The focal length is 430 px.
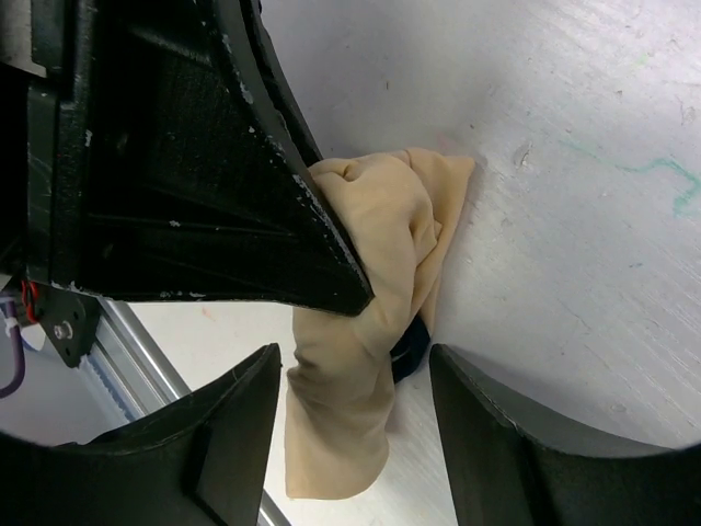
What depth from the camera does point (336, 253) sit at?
113mm

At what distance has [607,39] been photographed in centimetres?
10.4

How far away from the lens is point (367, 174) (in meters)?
0.11

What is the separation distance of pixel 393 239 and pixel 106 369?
0.885 feet

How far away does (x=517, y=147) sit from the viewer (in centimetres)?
12.1

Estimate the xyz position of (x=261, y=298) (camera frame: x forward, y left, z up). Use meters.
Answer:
(0.120, 0.027, -0.008)

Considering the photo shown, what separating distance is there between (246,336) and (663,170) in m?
0.17

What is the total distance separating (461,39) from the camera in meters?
0.12

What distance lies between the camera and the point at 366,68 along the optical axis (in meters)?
0.14

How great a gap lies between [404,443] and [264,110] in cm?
13.6

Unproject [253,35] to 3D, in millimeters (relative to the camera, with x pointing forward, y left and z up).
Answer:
(101, 25, 55)

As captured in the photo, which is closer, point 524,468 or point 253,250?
point 524,468

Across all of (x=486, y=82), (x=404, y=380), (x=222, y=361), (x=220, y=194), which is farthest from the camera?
(x=222, y=361)

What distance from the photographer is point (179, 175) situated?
0.292ft

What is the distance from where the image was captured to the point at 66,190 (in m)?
0.08

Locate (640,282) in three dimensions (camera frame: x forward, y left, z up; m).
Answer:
(0.112, -0.074, -0.003)

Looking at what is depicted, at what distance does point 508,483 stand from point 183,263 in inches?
3.45

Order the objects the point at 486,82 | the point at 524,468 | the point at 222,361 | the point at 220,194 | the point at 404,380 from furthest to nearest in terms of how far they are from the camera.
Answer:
the point at 222,361, the point at 404,380, the point at 486,82, the point at 220,194, the point at 524,468

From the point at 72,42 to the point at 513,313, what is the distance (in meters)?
0.12

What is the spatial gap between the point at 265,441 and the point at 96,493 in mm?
78

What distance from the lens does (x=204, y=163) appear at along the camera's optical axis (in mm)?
88

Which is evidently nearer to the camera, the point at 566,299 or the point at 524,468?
the point at 524,468

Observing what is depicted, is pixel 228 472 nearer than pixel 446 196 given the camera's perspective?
Yes
